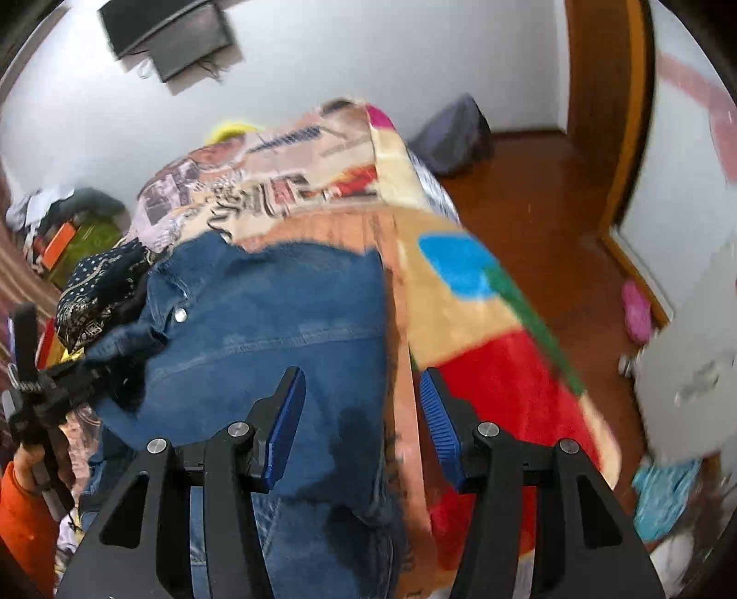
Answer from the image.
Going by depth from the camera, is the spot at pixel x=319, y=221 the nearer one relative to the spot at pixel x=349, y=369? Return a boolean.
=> false
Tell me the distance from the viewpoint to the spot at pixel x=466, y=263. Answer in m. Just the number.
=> 0.274
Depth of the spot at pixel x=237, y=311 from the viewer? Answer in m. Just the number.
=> 0.247
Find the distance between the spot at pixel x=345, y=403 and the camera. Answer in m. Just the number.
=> 0.163
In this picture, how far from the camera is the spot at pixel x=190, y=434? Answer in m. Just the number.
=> 0.156
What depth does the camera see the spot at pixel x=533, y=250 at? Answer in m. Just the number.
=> 0.910
